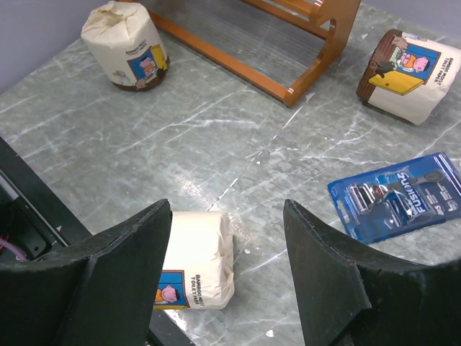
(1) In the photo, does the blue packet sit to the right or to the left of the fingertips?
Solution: right
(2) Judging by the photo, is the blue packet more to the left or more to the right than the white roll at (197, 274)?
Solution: right
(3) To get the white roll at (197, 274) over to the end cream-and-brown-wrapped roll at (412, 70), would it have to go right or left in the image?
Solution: right
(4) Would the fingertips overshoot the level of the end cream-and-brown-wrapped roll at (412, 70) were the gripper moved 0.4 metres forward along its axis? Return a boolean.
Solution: true
